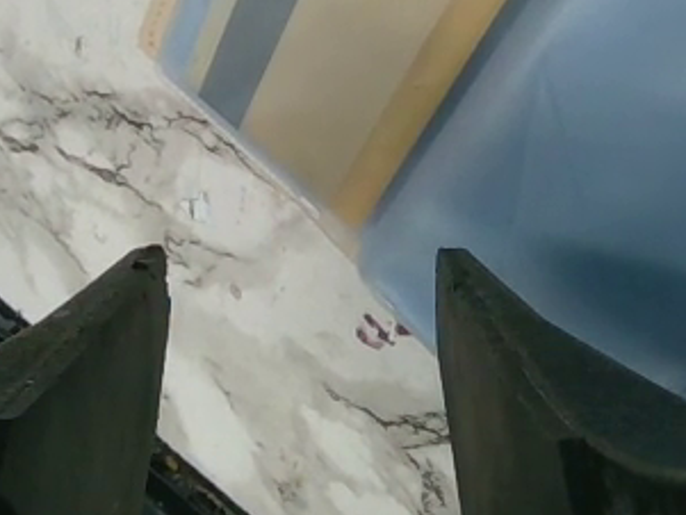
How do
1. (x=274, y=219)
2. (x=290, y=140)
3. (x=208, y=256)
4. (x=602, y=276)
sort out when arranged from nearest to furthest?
1. (x=602, y=276)
2. (x=290, y=140)
3. (x=274, y=219)
4. (x=208, y=256)

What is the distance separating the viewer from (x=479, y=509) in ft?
0.352

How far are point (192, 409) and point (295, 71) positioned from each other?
0.124 metres

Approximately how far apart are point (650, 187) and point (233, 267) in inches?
4.70

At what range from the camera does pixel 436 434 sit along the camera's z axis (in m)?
0.207

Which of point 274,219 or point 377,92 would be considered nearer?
point 377,92

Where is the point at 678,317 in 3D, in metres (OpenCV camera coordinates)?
(0.055, 0.010, 0.150)

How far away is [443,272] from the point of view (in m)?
0.136

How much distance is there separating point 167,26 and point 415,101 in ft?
0.218

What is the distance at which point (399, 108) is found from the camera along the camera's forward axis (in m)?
0.170

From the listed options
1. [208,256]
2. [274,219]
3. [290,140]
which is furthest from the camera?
[208,256]

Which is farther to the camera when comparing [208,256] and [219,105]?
[208,256]

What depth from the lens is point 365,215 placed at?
0.619ft

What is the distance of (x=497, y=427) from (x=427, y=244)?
0.087 meters

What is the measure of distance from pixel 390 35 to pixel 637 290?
2.48 inches

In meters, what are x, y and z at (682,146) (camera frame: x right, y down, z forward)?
(0.052, -0.017, 0.137)

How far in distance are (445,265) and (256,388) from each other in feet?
0.393

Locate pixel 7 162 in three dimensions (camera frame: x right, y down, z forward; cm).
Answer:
(-10.9, -3.1, 28.8)

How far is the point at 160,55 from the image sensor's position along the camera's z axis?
203 mm

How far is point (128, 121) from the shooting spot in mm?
239

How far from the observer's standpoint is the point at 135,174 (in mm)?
246

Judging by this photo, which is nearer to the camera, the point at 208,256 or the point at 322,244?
the point at 322,244

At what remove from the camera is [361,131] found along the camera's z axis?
0.179 meters
